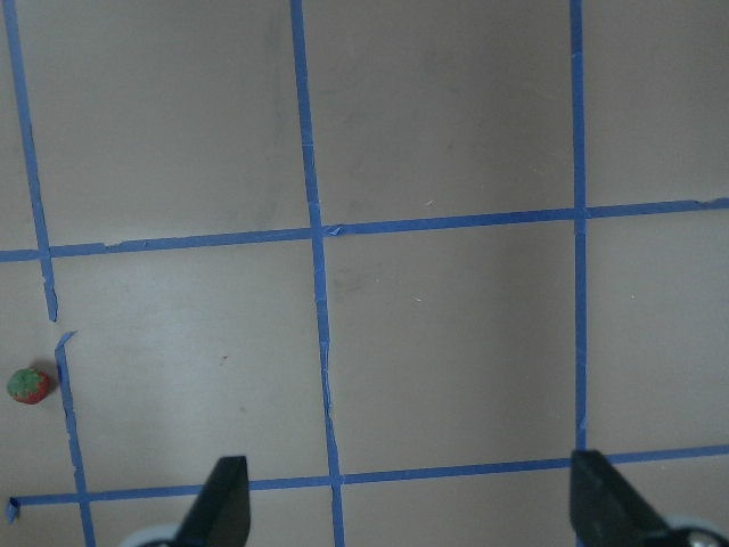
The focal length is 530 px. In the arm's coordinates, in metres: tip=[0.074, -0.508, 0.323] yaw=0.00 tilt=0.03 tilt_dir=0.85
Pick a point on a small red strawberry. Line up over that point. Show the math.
Small red strawberry: at (29, 386)
Going straight down, the gripper lands at: (376, 309)
Error right in the picture ≈ -0.307 m
Error up in the picture ≈ -0.057 m
Picture right, in the arm's axes = (cos(yaw), sin(yaw)) = (cos(0.00), sin(0.00)) = (1.000, 0.000)
Picture up, in the arm's axes = (-sin(yaw), cos(yaw)) = (0.000, 1.000)
Move = error right × picture right + error up × picture up = -0.307 × (1.000, 0.000) + (-0.057) × (0.000, 1.000) = (-0.307, -0.057) m
Goal = tip + move = (0.074, -0.508) + (-0.307, -0.057) = (-0.233, -0.565) m
Length of the move = √((-0.307)² + (-0.057)²) = 0.312 m
Already lined up (within 0.02 m)? 0.312 ≥ 0.02, so no
